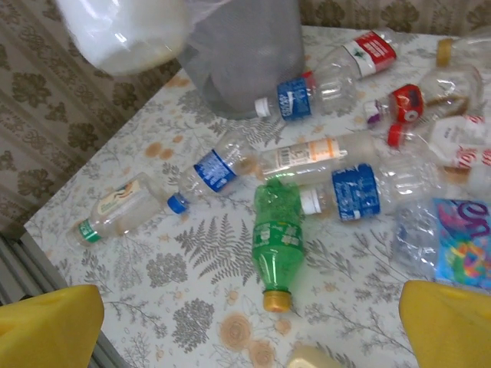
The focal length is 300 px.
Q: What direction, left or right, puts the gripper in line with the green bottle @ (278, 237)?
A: Right.
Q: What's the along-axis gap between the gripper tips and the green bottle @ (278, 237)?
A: 21.1 cm.
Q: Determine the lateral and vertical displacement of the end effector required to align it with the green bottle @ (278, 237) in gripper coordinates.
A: Right 3.5 cm, down 12.6 cm.
